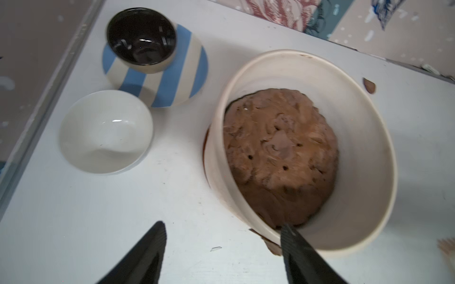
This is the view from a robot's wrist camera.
The vertical component of the striped plate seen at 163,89's offset from the gripper axis, in the wrist image, is 2.7 centimetres up.
To face the black bowl seen at 141,33 head-on, the hand should translate 15.7 centimetres left and 11.8 centimetres up.
In the pointing direction, the distance still to close between the jaws and the black bowl seen at 141,33 is 29.2 centimetres.
